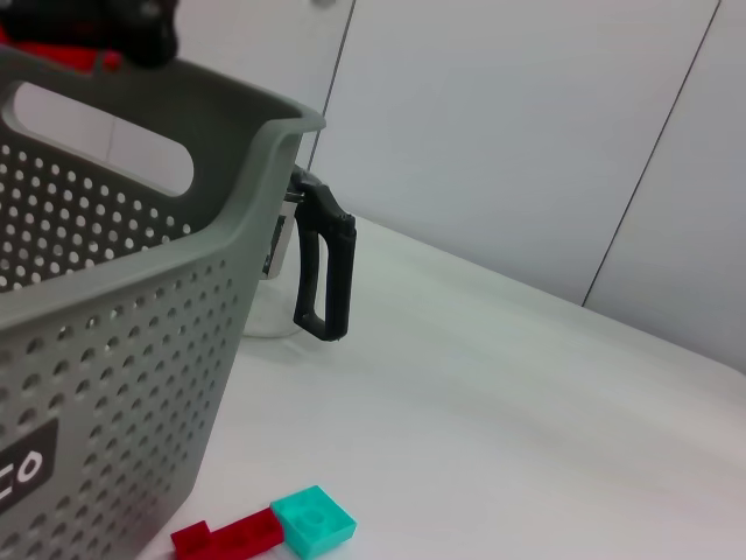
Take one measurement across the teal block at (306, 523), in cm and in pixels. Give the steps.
Real size ≈ 3.2 cm
Edges: (284, 533), (341, 509)
Apparent size = √((341 − 284)² + (533 − 509)²) = 62 px
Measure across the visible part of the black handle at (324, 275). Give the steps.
Real size ≈ 10.9 cm
Edges: (323, 184), (326, 339)
Apparent size = √((326 − 323)² + (339 − 184)²) = 155 px
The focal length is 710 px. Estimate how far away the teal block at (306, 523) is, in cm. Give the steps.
Depth = focal length × real size / apparent size = 710 × 3.2 / 62 = 36.6 cm
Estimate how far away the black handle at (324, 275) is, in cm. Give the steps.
Depth = focal length × real size / apparent size = 710 × 10.9 / 155 = 49.9 cm
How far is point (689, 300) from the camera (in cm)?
82.6
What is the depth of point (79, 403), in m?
0.20
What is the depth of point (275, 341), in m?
0.53
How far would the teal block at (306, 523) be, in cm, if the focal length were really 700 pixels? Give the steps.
Depth = focal length × real size / apparent size = 700 × 3.2 / 62 = 36.1 cm
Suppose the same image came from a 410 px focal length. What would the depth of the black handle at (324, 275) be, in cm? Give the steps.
Depth = focal length × real size / apparent size = 410 × 10.9 / 155 = 28.8 cm
